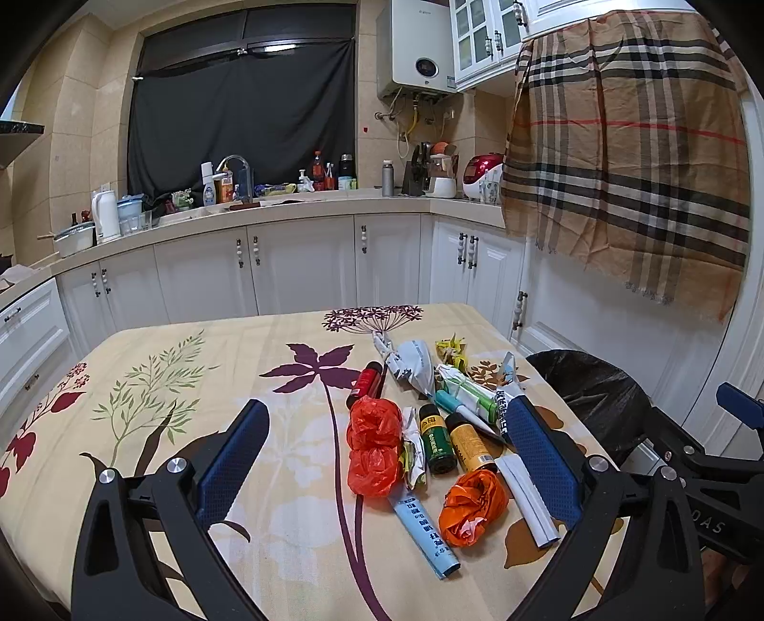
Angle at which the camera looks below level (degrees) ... 24 degrees
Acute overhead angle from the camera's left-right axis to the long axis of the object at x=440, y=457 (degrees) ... 85 degrees
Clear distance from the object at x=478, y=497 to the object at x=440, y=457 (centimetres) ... 3 cm
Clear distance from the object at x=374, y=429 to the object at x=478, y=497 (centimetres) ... 4 cm
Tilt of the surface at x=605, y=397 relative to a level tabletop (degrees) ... 49 degrees
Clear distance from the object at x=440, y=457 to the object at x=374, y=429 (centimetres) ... 2 cm
